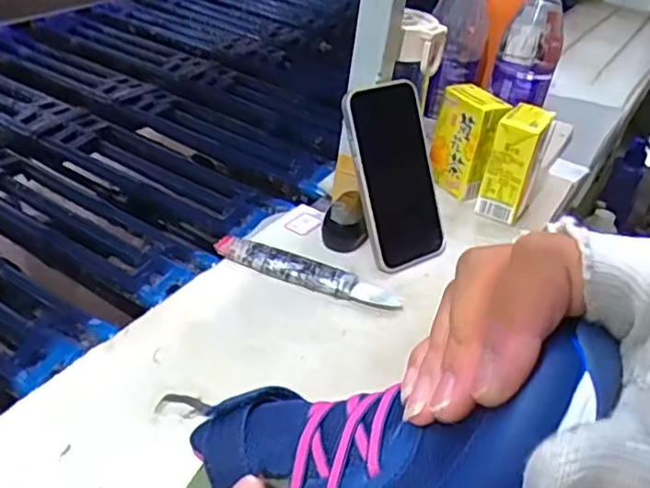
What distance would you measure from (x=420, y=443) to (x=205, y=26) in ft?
3.958

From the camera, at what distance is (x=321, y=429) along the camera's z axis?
0.843 ft

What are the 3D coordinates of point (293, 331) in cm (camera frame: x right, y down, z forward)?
(-2.5, 6.8, 50.7)

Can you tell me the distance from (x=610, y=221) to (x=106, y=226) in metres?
1.363

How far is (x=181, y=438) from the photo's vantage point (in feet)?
1.371

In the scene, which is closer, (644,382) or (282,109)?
(644,382)

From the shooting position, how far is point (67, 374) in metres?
0.455

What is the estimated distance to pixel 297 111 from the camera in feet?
3.302

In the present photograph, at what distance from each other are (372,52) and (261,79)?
553 millimetres

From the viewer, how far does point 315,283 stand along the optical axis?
0.546 metres

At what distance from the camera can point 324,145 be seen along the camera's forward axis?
0.951m

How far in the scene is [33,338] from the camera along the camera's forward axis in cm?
55.9

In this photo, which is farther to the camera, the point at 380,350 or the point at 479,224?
the point at 479,224

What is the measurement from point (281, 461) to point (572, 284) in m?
0.133

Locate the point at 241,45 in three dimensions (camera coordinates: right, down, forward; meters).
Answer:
(-0.153, -0.365, 1.196)

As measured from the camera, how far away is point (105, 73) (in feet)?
3.396

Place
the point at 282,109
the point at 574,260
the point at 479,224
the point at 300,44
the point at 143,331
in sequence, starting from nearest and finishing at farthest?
the point at 574,260
the point at 143,331
the point at 479,224
the point at 282,109
the point at 300,44

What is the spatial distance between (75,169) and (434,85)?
17.05 inches

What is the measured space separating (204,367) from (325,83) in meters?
0.699

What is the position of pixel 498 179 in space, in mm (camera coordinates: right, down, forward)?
(172, -64, 644)

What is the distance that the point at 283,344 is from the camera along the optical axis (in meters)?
0.493

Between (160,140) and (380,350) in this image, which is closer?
(380,350)

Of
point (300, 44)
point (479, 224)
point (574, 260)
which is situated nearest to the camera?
point (574, 260)
